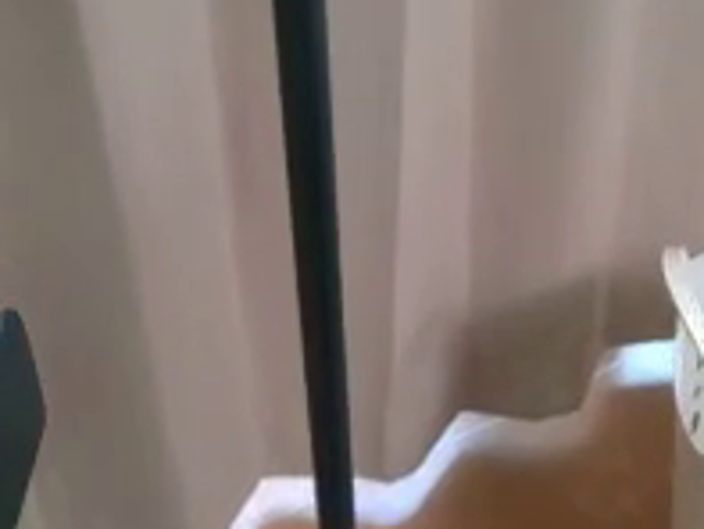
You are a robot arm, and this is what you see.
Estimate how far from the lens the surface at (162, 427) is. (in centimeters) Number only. 88.5
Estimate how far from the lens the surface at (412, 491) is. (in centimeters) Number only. 110.0
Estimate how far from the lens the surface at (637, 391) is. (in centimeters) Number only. 121.4
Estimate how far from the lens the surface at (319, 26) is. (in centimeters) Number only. 50.1
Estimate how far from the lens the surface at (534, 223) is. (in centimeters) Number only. 100.4
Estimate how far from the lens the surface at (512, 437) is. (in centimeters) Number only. 116.2
